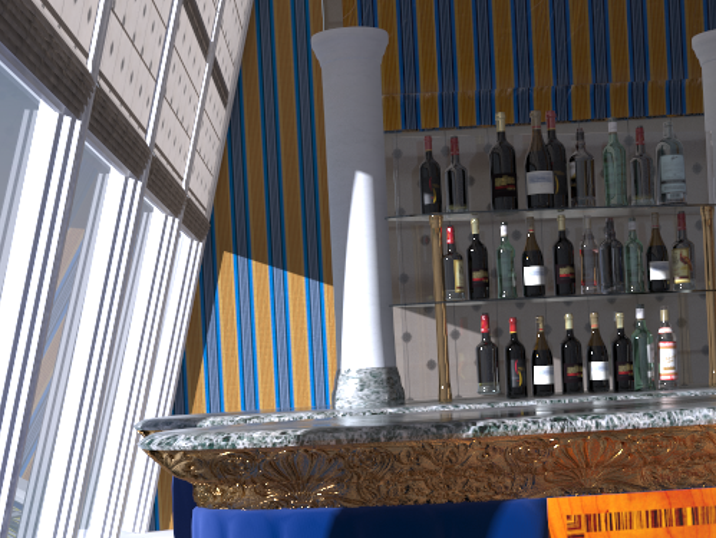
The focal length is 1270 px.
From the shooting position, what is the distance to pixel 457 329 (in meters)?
3.92

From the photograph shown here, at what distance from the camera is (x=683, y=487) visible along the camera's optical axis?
2593 millimetres

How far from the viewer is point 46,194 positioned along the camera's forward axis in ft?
15.3

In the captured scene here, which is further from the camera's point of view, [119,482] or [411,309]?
[119,482]

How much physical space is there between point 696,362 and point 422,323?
2.97ft

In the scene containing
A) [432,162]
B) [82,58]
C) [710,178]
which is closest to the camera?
[432,162]

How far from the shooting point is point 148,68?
5941 millimetres

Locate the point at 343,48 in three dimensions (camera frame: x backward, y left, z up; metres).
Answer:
(-3.86, 0.05, 0.65)

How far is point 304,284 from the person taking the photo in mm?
9210

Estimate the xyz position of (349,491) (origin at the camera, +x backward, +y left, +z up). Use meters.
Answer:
(-2.54, 0.02, -0.45)

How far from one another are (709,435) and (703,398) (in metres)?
0.55

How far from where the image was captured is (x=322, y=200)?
9264 millimetres

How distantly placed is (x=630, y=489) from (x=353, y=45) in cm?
179

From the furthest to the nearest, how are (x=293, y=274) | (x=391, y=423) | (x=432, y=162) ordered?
(x=293, y=274) > (x=432, y=162) > (x=391, y=423)

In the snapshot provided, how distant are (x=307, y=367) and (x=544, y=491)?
6.66 meters

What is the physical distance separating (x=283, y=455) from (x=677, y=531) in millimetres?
819

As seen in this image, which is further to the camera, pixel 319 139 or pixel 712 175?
pixel 319 139

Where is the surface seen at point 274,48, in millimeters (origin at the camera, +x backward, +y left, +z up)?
(-9347, 607, 1587)

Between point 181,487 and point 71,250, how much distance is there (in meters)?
21.6

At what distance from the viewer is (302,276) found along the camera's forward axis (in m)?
9.22

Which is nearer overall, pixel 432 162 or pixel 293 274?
pixel 432 162

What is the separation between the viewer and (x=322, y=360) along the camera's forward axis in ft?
30.1

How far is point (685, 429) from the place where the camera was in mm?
2532
